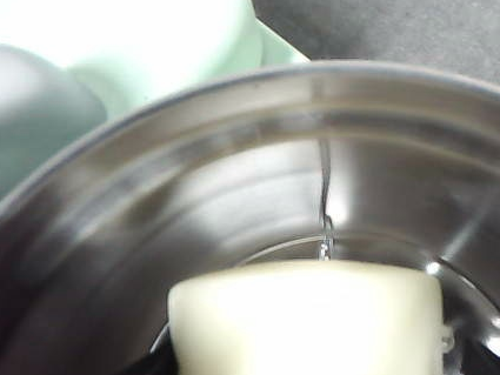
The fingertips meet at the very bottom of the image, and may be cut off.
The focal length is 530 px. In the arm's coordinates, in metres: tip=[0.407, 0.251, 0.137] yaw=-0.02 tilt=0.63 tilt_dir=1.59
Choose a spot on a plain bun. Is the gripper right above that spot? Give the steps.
Plain bun: pixel (306, 350)
Spot straight below the gripper: (325, 358)
Error right in the image ≈ -0.003 m
Error up in the image ≈ 0.001 m
Image right, in the arm's axes = (cos(yaw), sin(yaw)) = (cos(-0.02), sin(-0.02)) = (1.000, -0.020)
Image up, in the arm's axes = (-sin(yaw), cos(yaw)) = (0.020, 1.000)
Move = error right × image right + error up × image up = -0.003 × (1.000, -0.020) + 0.001 × (0.020, 1.000) = (-0.003, 0.001) m
Target = tip + move = (0.407, 0.251) + (-0.003, 0.001) = (0.404, 0.252) m
Distance to move = √((-0.003)² + 0.001²) = 0.003 m
Lined up (within 0.02 m)? 0.003 < 0.02, so yes
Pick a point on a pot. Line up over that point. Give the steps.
Pot: pixel (406, 151)
Spot straight below the gripper: (325, 358)
Error right in the image ≈ 0.016 m
Error up in the image ≈ 0.039 m
Image right, in the arm's axes = (cos(yaw), sin(yaw)) = (cos(-0.02), sin(-0.02)) = (1.000, -0.020)
Image up, in the arm's axes = (-sin(yaw), cos(yaw)) = (0.020, 1.000)
Move = error right × image right + error up × image up = 0.016 × (1.000, -0.020) + 0.039 × (0.020, 1.000) = (0.017, 0.039) m
Target = tip + move = (0.407, 0.251) + (0.017, 0.039) = (0.424, 0.290) m
Distance to move = √(0.017² + 0.039²) = 0.043 m
Already lined up (within 0.02 m)? 0.043 ≥ 0.02, so no
